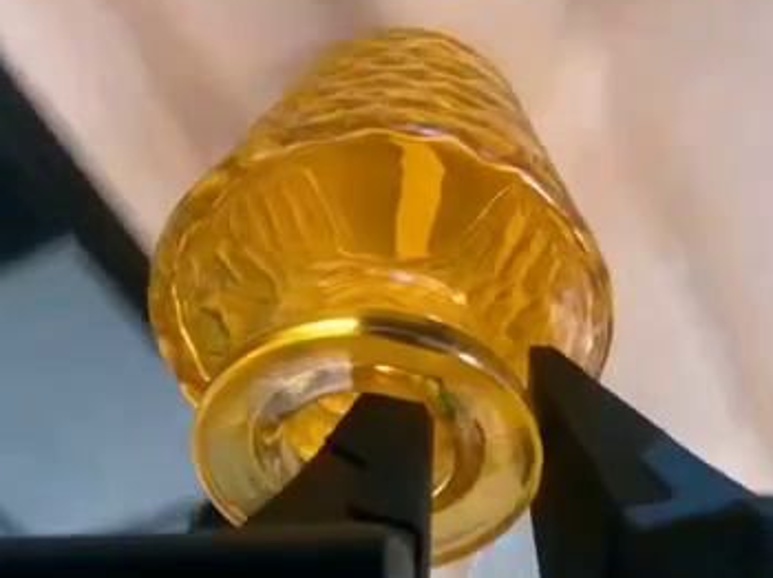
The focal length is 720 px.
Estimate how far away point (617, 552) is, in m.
0.062
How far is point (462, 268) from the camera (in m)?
0.101
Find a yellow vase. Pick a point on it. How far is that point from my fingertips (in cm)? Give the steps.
Where the fingertips would meet: pixel (469, 384), depth ≈ 10.9 cm
Yellow vase: pixel (376, 259), depth ≈ 9.9 cm
Ahead = object depth - fingertip depth = 9.9 - 10.9 = -1.0 cm
Right of the fingertips ≈ -1.4 cm
Down from the fingertips ≈ -1.9 cm
Total distance = √(ahead² + right² + down²) = √((-1.0)² + (-1.4)² + (-1.9)²) = 2.6 cm
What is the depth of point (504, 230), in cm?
10.2
